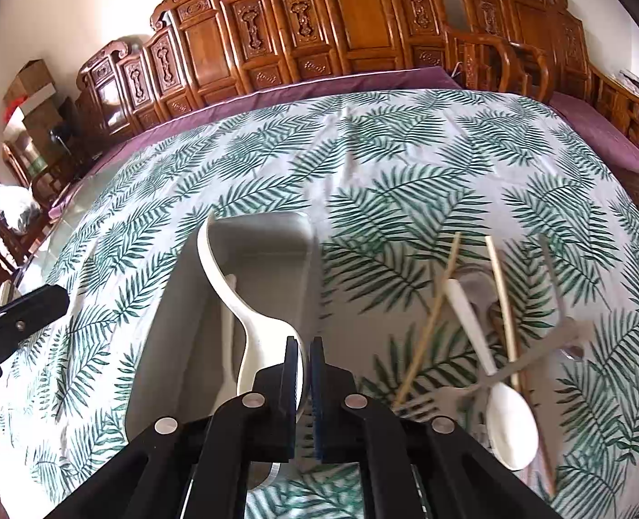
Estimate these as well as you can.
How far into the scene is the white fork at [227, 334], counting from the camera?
approximately 9.0 inches
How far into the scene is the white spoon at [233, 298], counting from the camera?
approximately 6.4 inches
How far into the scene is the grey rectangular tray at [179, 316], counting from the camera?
approximately 8.4 inches
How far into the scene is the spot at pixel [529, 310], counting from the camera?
approximately 7.3 inches
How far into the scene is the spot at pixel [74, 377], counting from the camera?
approximately 8.8 inches
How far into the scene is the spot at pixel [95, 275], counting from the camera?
approximately 13.2 inches
